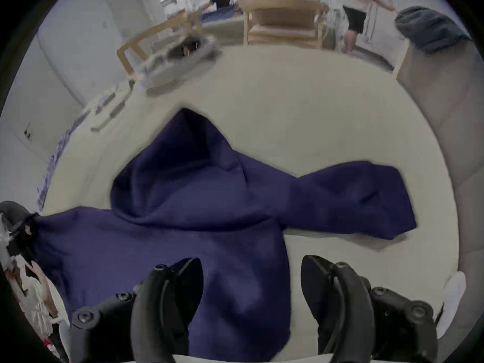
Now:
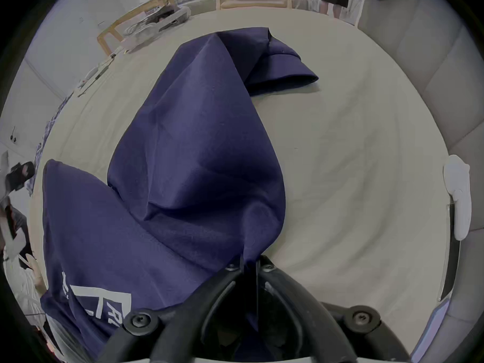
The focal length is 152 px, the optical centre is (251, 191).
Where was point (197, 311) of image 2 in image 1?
on the gripper
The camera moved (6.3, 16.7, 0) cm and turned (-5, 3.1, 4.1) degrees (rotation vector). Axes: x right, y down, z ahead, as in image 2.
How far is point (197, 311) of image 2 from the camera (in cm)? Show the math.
Same point in image 1: it moves with the camera, so can't triangulate
Depth by eye ≈ 4.8 cm
